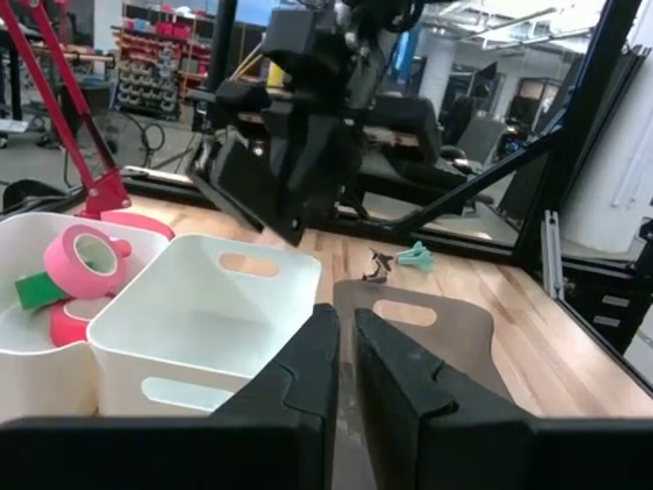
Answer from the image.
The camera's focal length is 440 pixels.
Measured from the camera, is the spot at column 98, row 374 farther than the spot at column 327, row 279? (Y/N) N
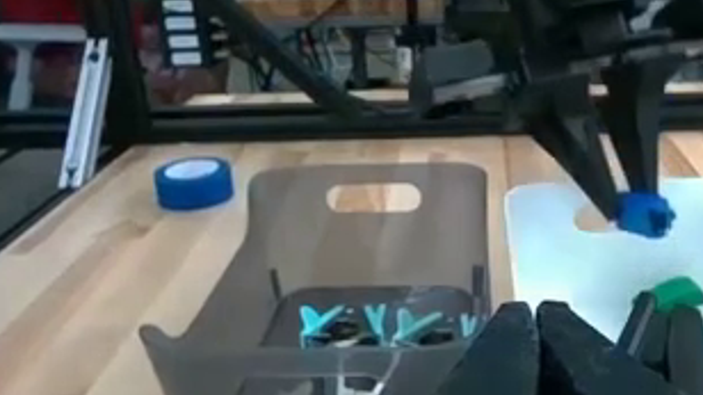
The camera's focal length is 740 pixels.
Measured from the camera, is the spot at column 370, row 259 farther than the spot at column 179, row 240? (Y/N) N
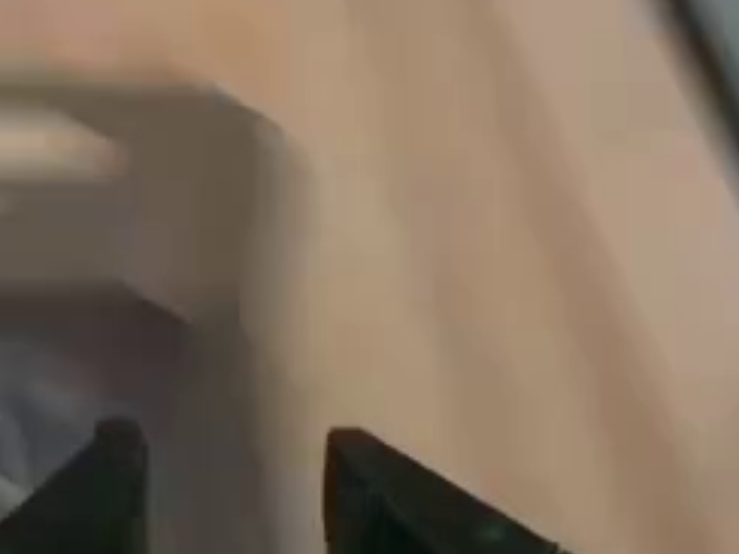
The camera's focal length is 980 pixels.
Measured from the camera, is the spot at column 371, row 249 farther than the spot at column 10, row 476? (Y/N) Y
